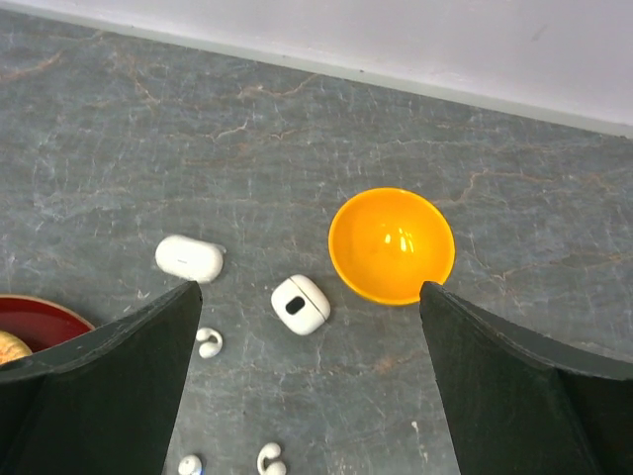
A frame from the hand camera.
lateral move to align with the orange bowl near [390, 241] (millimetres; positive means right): 77
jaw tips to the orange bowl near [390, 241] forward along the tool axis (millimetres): 163
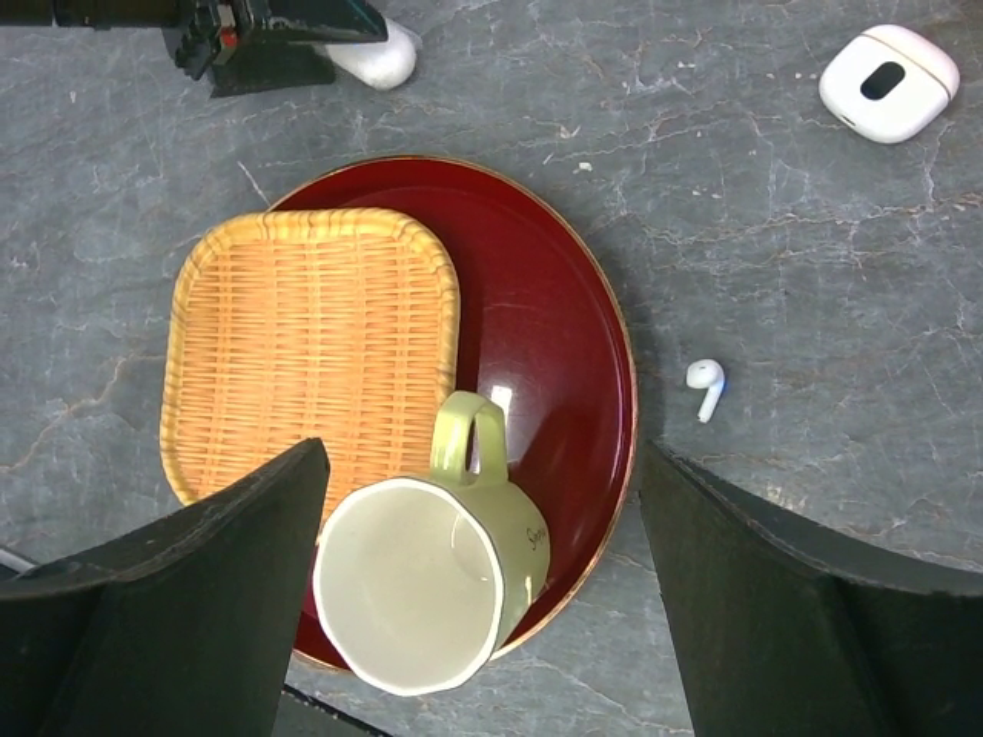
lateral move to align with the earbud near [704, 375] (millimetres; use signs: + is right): 111
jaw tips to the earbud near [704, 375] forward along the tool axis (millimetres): 112
